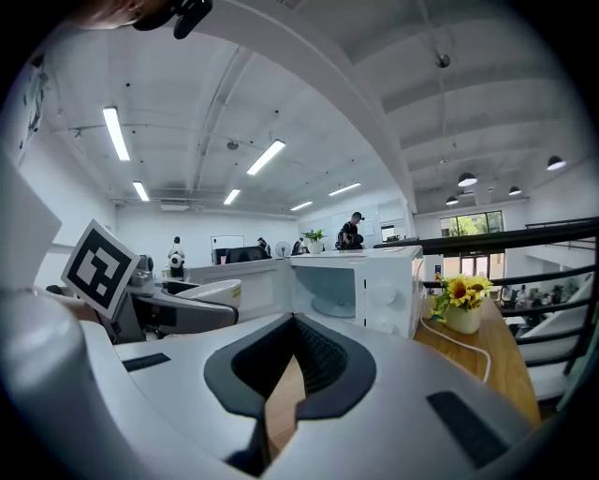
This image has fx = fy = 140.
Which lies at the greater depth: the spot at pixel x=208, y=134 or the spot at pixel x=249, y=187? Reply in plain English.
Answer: Probably the spot at pixel x=249, y=187.
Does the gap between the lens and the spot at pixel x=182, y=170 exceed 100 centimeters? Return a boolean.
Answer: True
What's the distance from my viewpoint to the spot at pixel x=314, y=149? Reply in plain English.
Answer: About 316 centimeters from the camera.
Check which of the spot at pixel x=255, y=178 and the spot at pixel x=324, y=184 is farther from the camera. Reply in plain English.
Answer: The spot at pixel x=324, y=184, by depth.
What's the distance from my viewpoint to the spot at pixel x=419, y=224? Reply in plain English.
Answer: Close to 428 centimeters.
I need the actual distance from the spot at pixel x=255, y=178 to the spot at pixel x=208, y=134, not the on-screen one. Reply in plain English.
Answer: 215 centimeters
